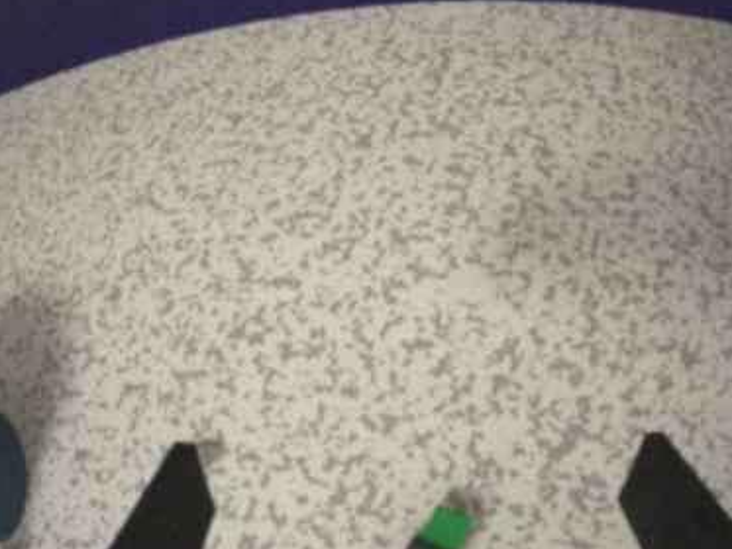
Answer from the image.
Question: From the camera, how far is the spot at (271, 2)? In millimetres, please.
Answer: 1411

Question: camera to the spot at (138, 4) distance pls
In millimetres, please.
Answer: 1599

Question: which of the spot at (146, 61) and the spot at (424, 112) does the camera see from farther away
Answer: spot at (146, 61)

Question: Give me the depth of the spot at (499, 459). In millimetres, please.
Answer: 175

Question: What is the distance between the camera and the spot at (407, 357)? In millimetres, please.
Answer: 198

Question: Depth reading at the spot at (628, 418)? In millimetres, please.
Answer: 172

